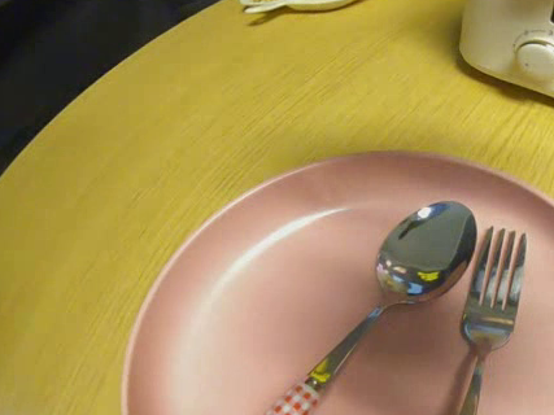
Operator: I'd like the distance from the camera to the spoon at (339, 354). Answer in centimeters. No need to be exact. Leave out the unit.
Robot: 15
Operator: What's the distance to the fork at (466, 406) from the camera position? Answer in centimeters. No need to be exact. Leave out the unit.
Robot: 12
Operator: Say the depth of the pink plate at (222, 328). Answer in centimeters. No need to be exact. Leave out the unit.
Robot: 17
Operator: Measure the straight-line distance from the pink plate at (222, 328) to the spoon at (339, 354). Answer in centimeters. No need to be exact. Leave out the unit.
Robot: 5
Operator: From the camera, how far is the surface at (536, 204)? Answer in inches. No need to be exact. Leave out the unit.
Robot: 6
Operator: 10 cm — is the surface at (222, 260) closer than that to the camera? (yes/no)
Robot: No.
